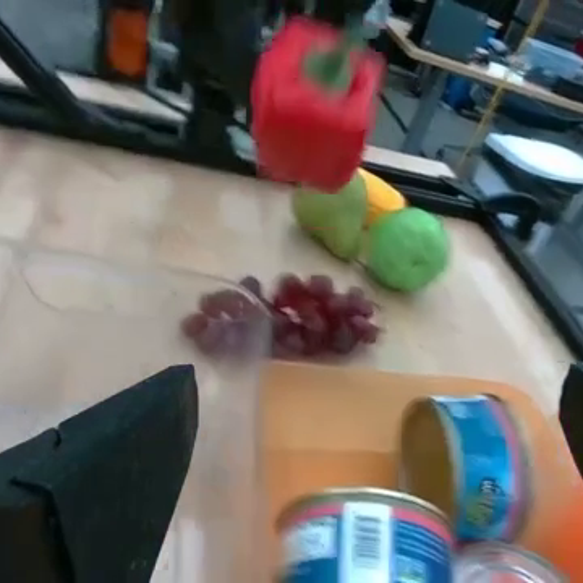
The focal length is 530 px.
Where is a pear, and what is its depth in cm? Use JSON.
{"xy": [329, 211], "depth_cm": 49.8}
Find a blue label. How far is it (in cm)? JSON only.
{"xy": [476, 421], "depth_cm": 27.9}
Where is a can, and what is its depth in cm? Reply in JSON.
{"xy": [365, 535], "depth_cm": 20.7}
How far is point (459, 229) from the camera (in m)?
0.662
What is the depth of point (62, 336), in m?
0.343
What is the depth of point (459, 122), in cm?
364.1
